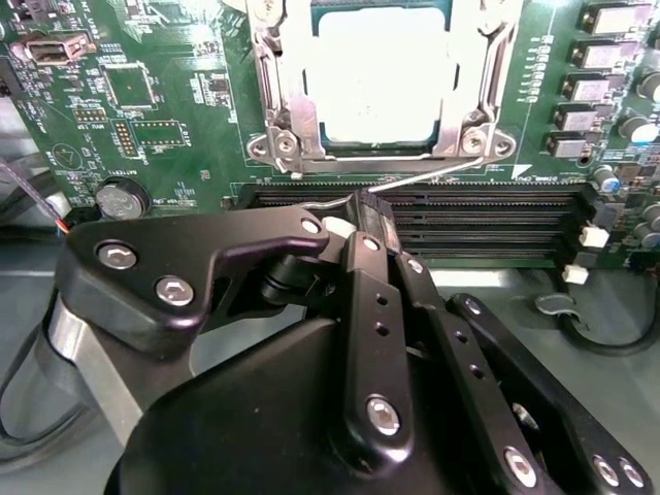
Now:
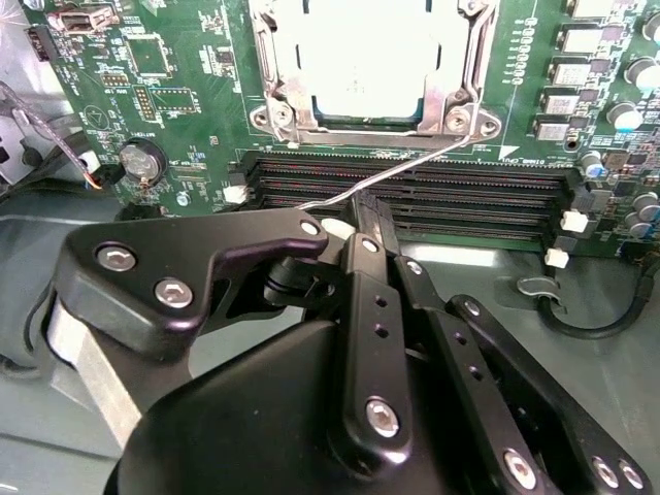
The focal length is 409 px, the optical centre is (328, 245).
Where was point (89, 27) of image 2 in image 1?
[63, 57]
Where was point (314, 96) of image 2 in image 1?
[322, 123]
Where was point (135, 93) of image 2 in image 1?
[114, 127]
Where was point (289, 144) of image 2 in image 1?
[292, 175]
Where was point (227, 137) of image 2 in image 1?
[221, 171]
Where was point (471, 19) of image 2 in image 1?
[489, 37]
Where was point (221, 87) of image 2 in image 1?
[214, 117]
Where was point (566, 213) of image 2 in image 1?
[586, 229]
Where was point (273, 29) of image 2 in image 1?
[278, 53]
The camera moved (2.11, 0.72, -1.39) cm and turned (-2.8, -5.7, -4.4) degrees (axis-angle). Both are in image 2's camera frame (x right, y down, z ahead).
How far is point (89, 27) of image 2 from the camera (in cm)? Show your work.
In image 1: (63, 57)
Lens distortion: small
Corrected for the turn = (63, 57) rotated by (2.8, 5.7, 4.4) degrees = (127, 26)
Parallax in x = 127 - 89 = 38 px
Pixels from centre = 127 - 328 = -201 px
Depth = (focal length × move right - pixels from centre × move ahead) / parallax = (409 × 2.11 - (-201) × (-1.39)) / 38 = (862.99 - 279.39) / 38 = 583.6 / 38 = 15.4 cm
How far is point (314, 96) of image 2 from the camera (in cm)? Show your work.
In image 1: (322, 123)
Lens distortion: small
Corrected for the turn = (322, 123) rotated by (2.8, 5.7, 4.4) degrees = (373, 102)
Parallax in x = 373 - 314 = 59 px
Pixels from centre = 373 - 328 = 45 px
Depth = (focal length × move right - pixels from centre × move ahead) / parallax = (409 × 2.11 - 45 × (-1.39)) / 59 = (862.99 - (-62.55)) / 59 = 925.54 / 59 = 15.7 cm
